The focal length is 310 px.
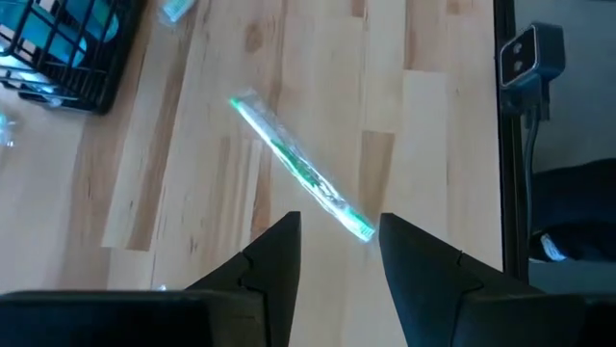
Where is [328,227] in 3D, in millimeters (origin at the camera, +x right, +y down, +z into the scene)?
(17, 46, 280)

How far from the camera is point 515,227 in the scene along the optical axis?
281 millimetres

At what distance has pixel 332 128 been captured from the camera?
0.985ft

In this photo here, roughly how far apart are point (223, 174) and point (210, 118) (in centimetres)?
5.9

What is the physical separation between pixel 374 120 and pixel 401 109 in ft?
0.097

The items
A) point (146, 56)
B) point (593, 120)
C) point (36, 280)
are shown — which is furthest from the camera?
point (593, 120)

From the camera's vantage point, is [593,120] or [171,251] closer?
[171,251]

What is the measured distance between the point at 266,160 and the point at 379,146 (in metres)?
0.108

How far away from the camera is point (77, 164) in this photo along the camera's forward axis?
11.47 inches

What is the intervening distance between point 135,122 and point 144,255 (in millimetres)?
127

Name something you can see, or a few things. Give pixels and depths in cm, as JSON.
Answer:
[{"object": "green wrapped toothbrush", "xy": [300, 172], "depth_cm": 28.4}]

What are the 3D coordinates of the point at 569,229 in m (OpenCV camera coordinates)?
(0.844, 0.174, 1.003)

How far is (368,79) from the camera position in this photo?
1.022 feet

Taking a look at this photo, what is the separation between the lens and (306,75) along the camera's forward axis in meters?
0.312

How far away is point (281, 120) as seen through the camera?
0.990 feet

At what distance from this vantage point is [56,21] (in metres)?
0.240

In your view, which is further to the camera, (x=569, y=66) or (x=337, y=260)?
(x=569, y=66)

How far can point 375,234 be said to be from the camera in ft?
0.912
